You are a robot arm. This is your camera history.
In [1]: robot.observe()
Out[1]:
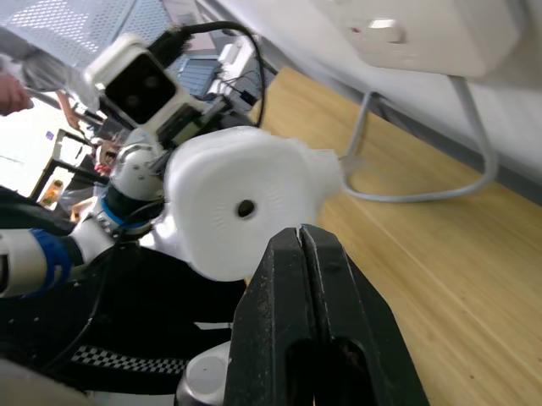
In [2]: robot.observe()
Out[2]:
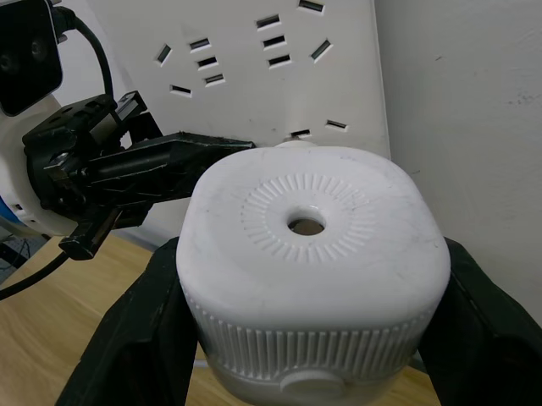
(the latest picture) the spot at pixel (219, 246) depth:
0.067m
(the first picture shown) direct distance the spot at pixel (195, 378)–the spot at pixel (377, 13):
0.465m
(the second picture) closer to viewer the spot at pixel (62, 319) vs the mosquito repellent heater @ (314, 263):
The mosquito repellent heater @ (314, 263)
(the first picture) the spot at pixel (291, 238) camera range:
0.084m
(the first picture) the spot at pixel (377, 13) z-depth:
0.175m
